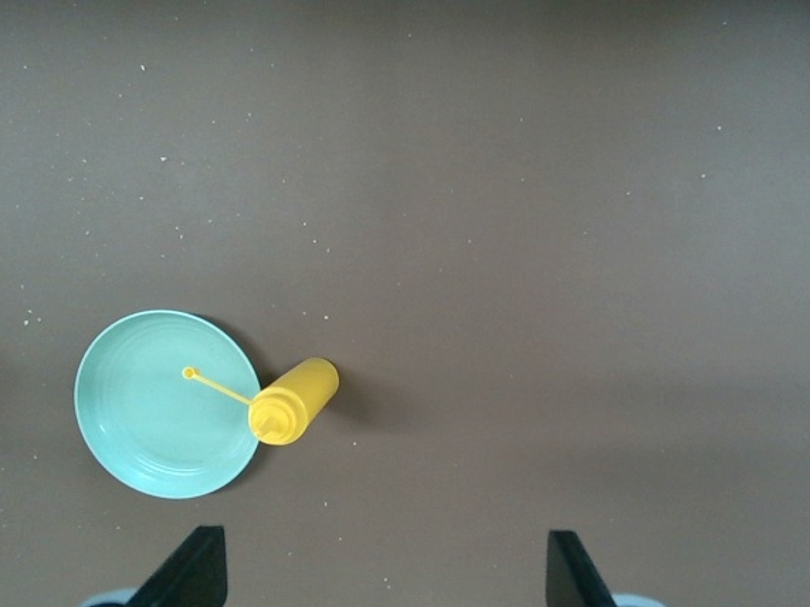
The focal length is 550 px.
Q: does the gripper need to shift left to line up with the yellow squeeze bottle seen at (284, 407)
Reply YES or NO.
A: YES
Q: Camera-to-yellow squeeze bottle seen at (284, 407) range (m)? Round it.
A: Approximately 0.43 m
